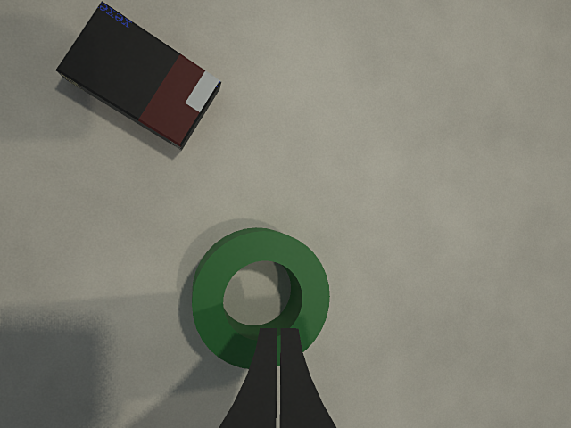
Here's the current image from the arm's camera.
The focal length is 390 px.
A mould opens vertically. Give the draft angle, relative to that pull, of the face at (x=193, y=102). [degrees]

90 degrees

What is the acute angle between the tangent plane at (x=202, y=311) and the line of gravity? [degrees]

90 degrees

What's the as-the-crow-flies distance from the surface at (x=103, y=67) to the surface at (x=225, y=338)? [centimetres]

11 cm

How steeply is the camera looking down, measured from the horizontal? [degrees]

76 degrees

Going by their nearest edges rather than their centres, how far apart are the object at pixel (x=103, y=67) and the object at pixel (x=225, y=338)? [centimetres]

4 cm

